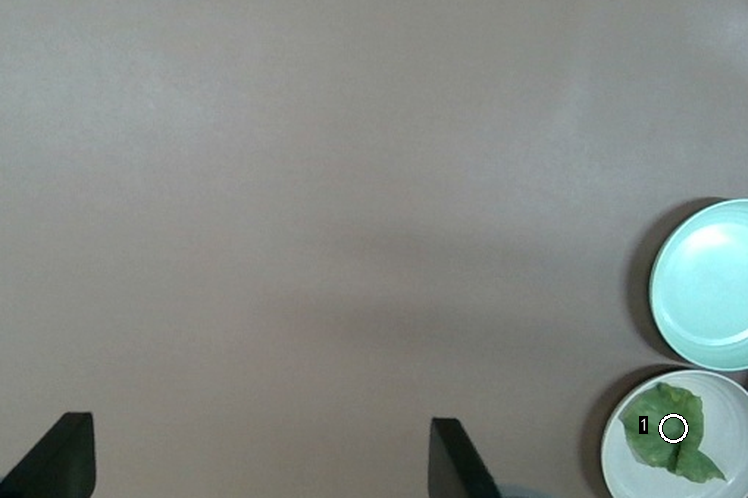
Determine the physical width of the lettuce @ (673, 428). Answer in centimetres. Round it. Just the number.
9
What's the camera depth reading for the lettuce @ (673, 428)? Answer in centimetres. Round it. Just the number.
67
